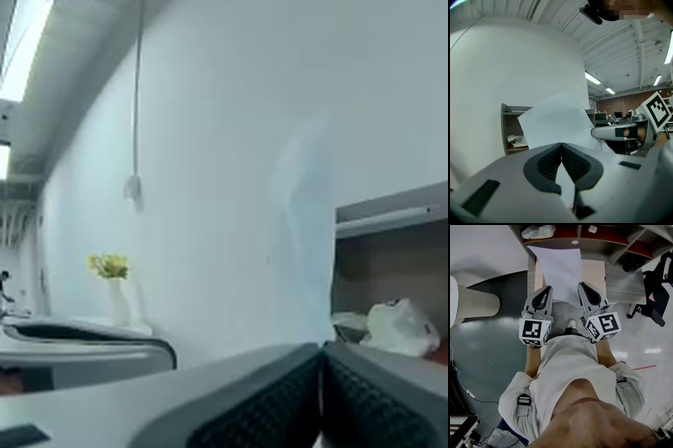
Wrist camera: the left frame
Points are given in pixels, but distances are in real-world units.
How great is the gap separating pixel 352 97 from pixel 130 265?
50.53 inches

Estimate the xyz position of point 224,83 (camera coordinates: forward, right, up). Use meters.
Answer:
(0.937, -0.014, 0.436)

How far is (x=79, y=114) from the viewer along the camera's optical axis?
256.7 cm

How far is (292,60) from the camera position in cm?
70.7

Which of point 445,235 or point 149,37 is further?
point 149,37

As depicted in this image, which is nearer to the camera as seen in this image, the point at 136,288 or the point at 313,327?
the point at 313,327

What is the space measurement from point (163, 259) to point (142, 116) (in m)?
0.67

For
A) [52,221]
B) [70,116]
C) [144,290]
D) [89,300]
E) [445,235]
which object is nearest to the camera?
[445,235]

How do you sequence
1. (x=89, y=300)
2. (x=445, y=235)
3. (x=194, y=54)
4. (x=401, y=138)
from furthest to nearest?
(x=89, y=300) > (x=194, y=54) > (x=401, y=138) > (x=445, y=235)

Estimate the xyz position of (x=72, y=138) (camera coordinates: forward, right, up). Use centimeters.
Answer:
(269.1, -133.1, 69.8)

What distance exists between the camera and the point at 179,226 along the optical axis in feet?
3.77

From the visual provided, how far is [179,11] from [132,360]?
4.776ft

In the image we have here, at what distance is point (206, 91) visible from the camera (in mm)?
1018

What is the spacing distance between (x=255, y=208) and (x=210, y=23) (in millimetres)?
719

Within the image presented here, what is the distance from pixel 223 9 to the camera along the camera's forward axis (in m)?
0.97

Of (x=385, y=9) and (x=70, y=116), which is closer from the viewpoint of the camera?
(x=385, y=9)

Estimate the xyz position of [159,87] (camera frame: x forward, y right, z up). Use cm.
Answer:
(132.0, -30.1, 57.7)

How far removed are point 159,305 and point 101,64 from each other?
176.6 cm

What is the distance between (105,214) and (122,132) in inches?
18.83

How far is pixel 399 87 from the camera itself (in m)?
0.49

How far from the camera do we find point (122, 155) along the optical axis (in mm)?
1638

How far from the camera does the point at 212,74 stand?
0.99 metres

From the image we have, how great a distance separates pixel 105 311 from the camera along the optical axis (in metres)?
1.93
